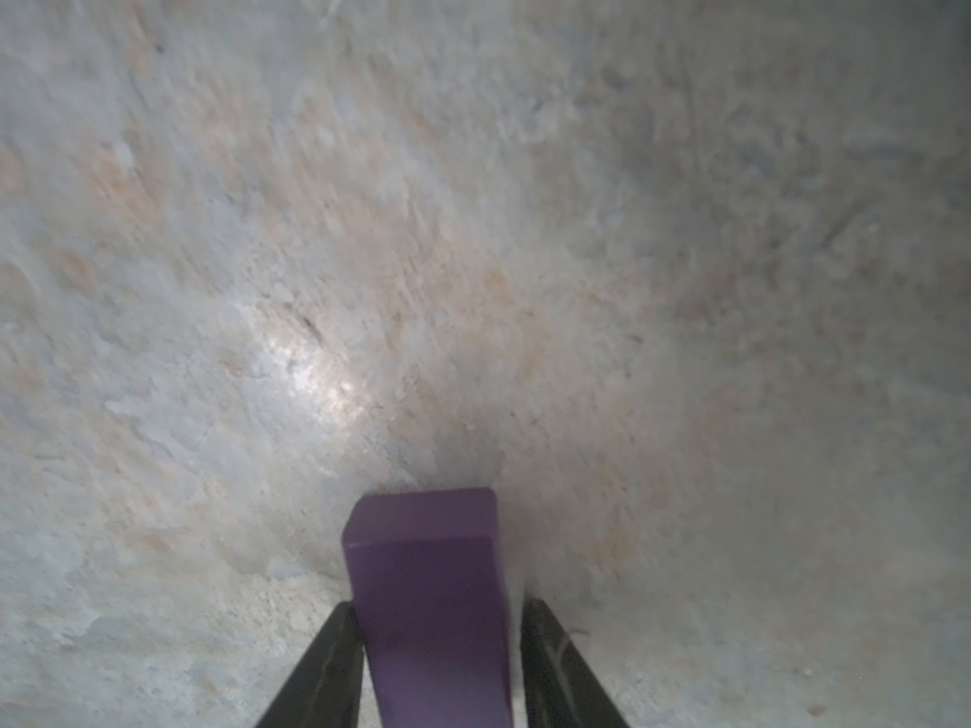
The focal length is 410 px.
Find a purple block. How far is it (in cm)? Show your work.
Position in the image: (422, 544)
Endpoints: (358, 620), (506, 604)
Span in pixels = sqrt((506 - 358)^2 + (620 - 604)^2) = 149 px
Actual span: about 2.9 cm
Depth = focal length * actual span / span in pixels = 410 * 2.9 / 149 = 8.0 cm
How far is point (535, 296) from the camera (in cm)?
7.8
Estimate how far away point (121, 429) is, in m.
0.09
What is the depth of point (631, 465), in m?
0.09
